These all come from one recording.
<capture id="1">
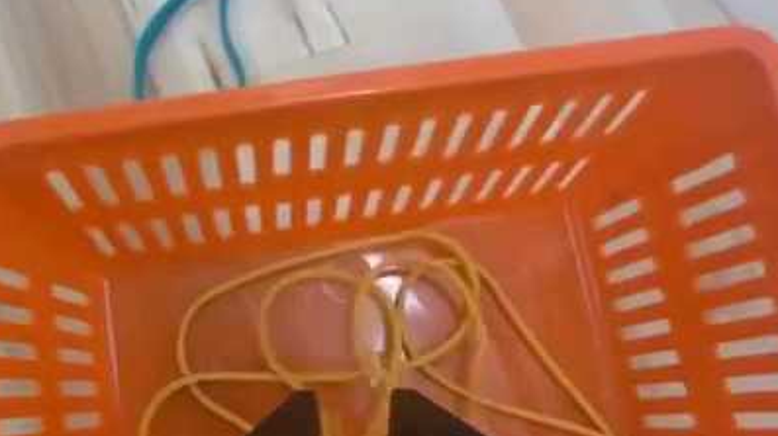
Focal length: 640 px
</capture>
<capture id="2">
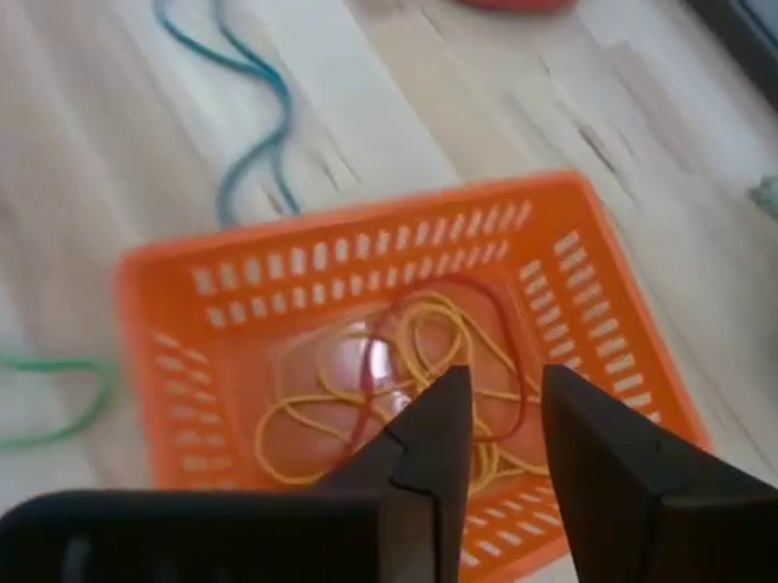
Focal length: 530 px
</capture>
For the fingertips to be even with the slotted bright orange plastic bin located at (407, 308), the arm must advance 103 mm.
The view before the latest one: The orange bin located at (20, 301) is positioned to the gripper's left.
